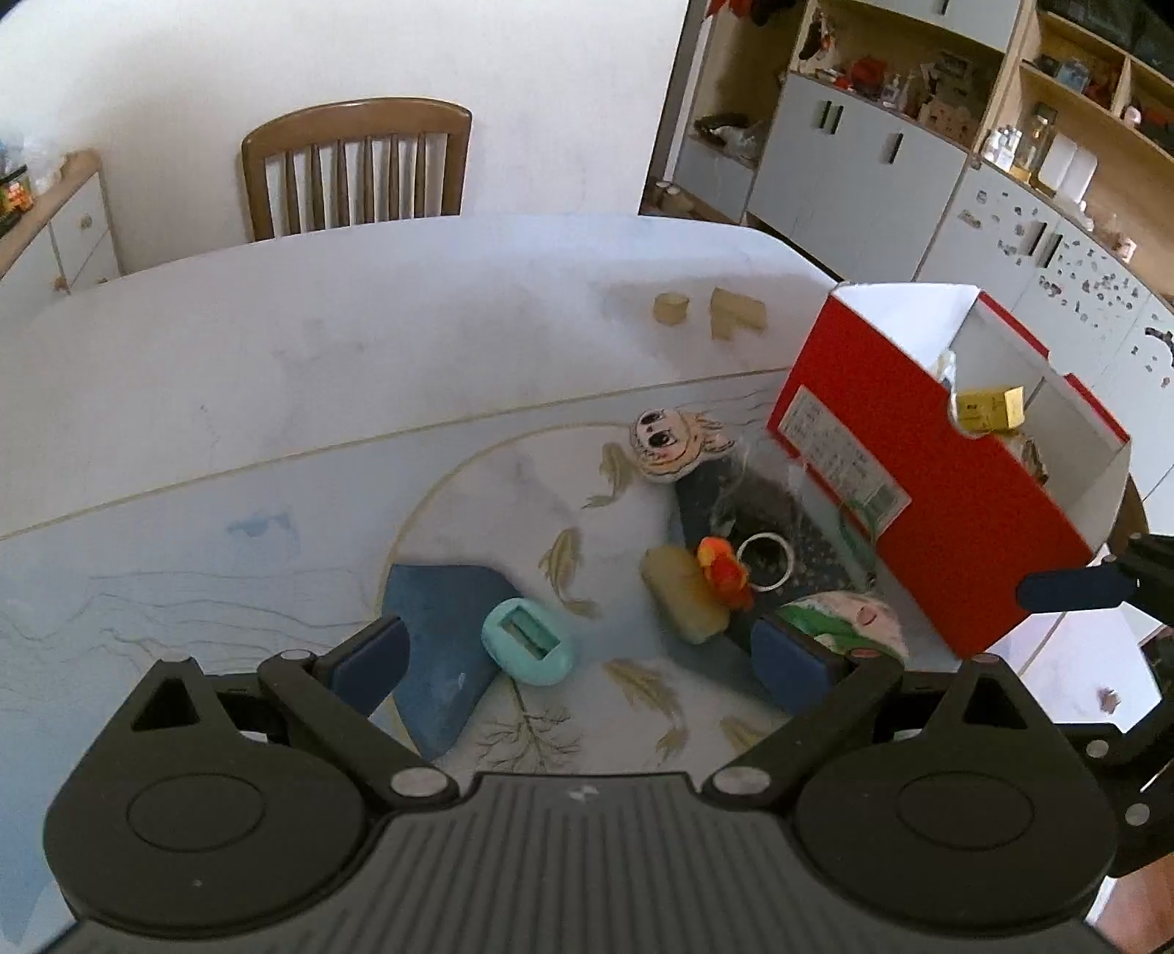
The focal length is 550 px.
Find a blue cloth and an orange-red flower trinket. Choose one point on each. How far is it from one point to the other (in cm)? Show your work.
Blue cloth: at (448, 632), depth ≈ 22.9 cm
Orange-red flower trinket: at (723, 566), depth ≈ 23.7 cm
Difference in the image plane ≈ 12.4 cm
Depth difference = 23.7 - 22.9 = 0.8 cm
Straight-line distance = sqrt(difference in the image plane^2 + depth difference^2) = sqrt(12.4^2 + 0.8^2) = 12.4 cm
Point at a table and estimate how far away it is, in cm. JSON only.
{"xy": [294, 353], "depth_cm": 33.0}
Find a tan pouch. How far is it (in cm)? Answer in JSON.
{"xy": [687, 595], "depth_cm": 24.2}
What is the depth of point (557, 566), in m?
0.262
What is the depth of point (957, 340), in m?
0.441
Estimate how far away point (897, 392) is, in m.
0.263
